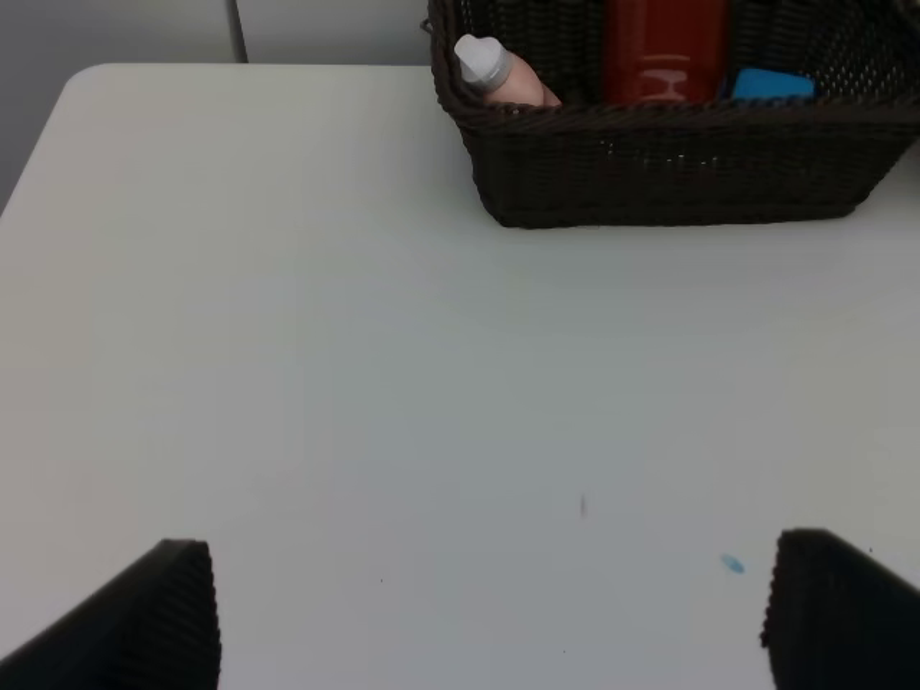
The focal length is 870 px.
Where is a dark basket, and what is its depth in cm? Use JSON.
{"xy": [582, 161], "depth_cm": 49.0}
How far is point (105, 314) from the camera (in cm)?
48.9
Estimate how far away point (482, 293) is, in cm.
51.1
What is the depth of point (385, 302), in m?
0.50
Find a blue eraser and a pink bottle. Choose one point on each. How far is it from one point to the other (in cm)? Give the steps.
Blue eraser: pixel (755, 82), depth ≈ 58.7 cm
Pink bottle: pixel (493, 71), depth ≈ 48.2 cm
Difference in the image plane ≈ 17.9 cm
Depth difference = 58.7 - 48.2 = 10.5 cm
Straight-line distance = √(difference in the image plane² + depth difference²) = √(17.9² + 10.5²) = 20.8 cm
